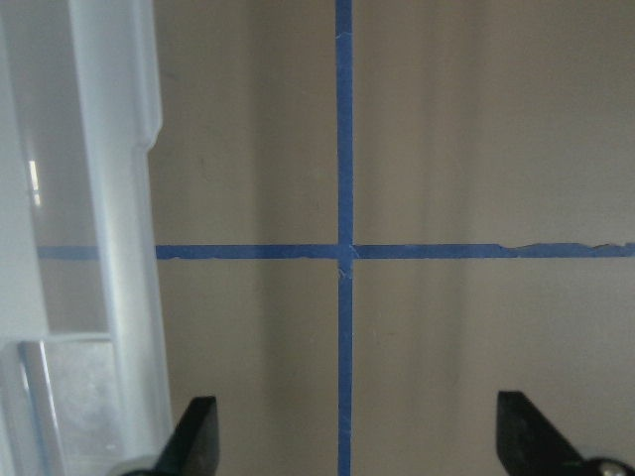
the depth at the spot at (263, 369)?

0.334 metres

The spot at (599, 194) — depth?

0.300 metres

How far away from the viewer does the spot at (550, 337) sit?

0.324 metres

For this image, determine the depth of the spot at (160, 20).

0.278 metres

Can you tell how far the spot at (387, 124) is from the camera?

0.291 metres

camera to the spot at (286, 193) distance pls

0.303 metres

